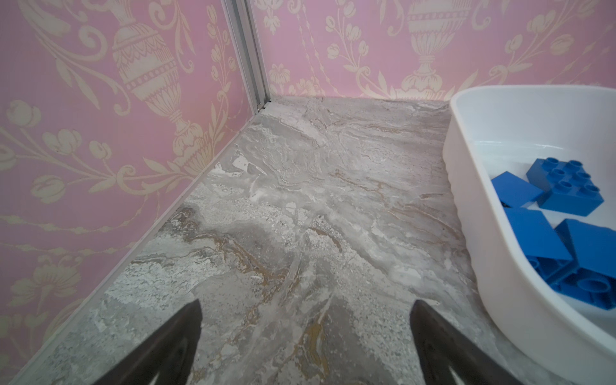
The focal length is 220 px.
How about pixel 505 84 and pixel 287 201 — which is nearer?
pixel 287 201

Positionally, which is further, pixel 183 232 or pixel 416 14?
pixel 416 14

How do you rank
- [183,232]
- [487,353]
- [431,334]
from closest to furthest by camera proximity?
[431,334] < [487,353] < [183,232]

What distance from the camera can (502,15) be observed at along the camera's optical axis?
0.300m

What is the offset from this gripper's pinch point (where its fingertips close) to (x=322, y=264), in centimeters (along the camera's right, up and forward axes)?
(1.6, -1.1, 9.3)

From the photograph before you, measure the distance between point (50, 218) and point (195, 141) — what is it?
19.0cm

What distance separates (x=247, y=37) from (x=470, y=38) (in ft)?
1.225

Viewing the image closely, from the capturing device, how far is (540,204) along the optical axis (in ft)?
0.650

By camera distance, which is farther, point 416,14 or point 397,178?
point 416,14

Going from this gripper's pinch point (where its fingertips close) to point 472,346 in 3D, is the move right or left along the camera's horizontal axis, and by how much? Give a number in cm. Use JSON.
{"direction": "right", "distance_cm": 5.2}

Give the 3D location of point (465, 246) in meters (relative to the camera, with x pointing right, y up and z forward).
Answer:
(0.136, -0.046, 0.184)

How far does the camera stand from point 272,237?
8.35 inches

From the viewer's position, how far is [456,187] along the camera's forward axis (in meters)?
0.198

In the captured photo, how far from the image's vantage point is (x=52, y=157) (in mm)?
202

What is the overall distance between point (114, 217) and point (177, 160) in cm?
10.6

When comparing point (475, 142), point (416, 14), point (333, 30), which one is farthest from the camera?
point (333, 30)

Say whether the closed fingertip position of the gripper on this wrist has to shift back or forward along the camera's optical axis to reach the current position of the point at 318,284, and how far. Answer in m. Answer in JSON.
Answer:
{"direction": "forward", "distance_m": 0.083}

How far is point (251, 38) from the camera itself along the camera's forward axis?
0.411 m

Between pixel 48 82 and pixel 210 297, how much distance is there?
0.231m

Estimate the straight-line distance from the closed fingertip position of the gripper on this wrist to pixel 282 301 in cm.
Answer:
8.5

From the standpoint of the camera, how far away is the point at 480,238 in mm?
147

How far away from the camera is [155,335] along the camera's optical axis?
0.238 ft

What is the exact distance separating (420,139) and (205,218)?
0.937 ft

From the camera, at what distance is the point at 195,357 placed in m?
0.151

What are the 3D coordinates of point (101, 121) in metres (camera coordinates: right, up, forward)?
(-0.220, 0.067, 0.232)

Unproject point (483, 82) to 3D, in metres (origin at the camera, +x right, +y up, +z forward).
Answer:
(0.292, 0.162, 0.354)

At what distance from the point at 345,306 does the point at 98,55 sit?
12.95 inches
